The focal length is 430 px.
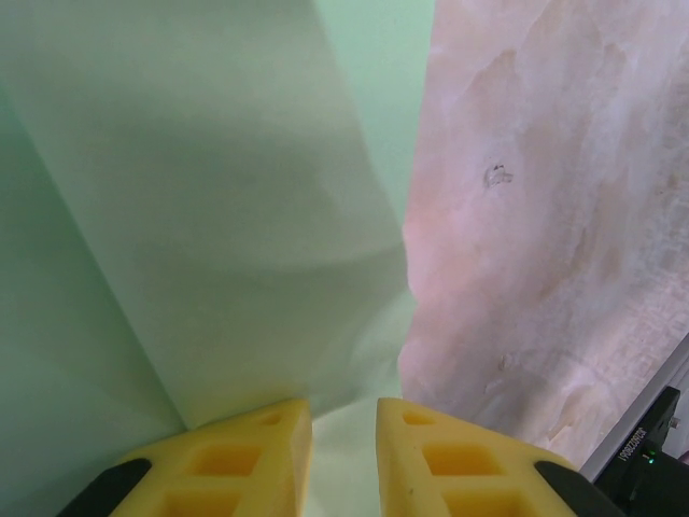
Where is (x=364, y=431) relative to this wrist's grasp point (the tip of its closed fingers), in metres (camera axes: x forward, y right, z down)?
(0.017, 0.006, 0.010)

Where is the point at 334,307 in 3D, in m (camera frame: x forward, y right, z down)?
(0.091, -0.001, 0.010)

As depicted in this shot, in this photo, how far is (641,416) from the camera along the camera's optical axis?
34.6 centimetres

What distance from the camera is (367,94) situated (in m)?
0.081

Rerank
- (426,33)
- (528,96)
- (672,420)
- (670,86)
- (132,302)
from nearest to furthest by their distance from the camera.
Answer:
(132,302) → (426,33) → (528,96) → (670,86) → (672,420)

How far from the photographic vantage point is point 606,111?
14.7 centimetres

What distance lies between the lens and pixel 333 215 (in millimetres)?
84

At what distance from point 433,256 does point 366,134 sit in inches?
1.52

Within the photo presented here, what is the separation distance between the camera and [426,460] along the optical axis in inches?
2.69

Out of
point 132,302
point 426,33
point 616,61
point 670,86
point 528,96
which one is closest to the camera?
point 132,302

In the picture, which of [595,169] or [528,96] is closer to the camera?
[528,96]

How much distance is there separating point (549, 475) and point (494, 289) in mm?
77

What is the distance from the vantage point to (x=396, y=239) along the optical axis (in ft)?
0.318

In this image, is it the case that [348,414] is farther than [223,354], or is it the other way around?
[348,414]

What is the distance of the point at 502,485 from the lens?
58mm

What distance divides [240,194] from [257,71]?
1.9cm

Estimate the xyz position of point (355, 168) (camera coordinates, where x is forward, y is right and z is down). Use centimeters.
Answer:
(8.4, 0.4, -1.9)

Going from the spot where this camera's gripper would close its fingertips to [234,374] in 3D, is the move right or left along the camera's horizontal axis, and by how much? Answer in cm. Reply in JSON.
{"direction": "left", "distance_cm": 2.0}

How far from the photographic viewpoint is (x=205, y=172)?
6.6 cm

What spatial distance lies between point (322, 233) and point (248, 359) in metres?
0.028

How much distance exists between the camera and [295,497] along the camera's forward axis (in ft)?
0.260

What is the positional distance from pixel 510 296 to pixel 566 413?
118 mm

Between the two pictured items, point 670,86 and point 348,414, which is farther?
point 670,86

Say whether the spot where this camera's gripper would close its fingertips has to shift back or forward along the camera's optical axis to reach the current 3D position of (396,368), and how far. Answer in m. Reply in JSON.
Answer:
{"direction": "forward", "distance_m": 0.018}

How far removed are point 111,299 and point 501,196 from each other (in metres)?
0.101

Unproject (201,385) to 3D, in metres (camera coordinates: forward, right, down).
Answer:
(0.076, -0.025, 0.022)

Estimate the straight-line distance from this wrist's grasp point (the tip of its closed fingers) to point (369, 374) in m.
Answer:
0.015
